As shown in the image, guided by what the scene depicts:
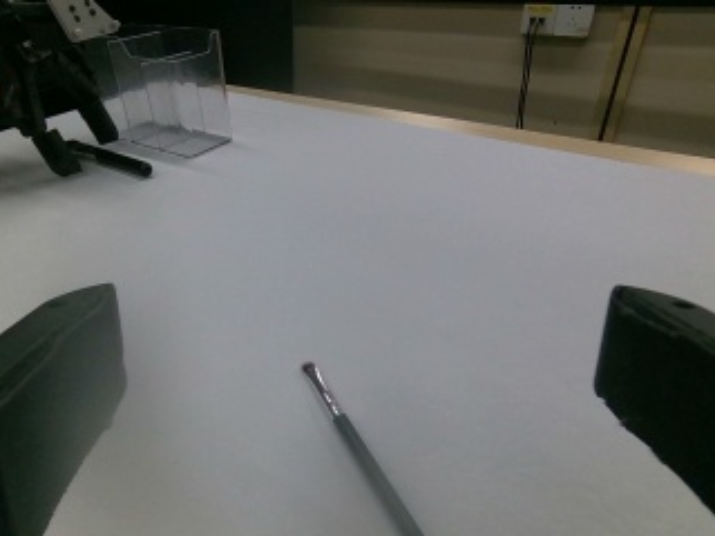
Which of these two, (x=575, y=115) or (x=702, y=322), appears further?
(x=575, y=115)

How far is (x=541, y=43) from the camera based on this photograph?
1371 millimetres

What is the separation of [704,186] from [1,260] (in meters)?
0.492

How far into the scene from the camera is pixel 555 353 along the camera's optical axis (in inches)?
9.05

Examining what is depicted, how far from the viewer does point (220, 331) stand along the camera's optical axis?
9.50 inches

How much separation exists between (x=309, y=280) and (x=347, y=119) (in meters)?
0.295

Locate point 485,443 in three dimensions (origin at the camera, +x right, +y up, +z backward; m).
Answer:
(0.048, -0.067, -0.189)

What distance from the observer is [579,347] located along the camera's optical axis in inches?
9.20

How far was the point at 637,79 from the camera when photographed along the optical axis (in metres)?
1.328

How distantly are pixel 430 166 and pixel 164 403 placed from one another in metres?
0.292

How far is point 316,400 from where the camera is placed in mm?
206

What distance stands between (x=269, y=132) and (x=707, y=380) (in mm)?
463

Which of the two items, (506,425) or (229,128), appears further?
(229,128)

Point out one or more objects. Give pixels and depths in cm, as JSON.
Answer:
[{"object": "thin grey brush", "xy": [360, 447], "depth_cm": 18.5}, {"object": "organiser", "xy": [168, 92], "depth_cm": 40.2}, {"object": "black brush", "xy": [117, 164], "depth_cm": 40.6}]

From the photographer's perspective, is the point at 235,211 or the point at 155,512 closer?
the point at 155,512

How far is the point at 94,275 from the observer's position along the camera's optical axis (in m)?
0.280

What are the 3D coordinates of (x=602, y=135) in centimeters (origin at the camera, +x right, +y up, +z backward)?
(68.5, 37.5, -142.9)

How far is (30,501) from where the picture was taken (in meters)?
0.057
